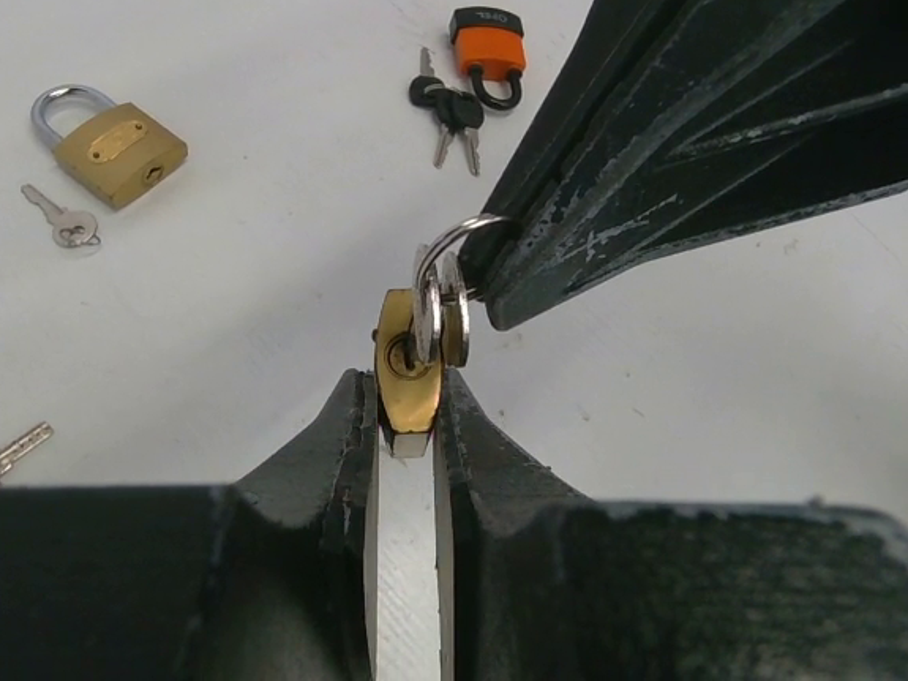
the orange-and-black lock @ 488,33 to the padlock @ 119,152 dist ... 231 mm
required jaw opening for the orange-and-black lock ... 43 mm
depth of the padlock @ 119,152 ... 294 mm
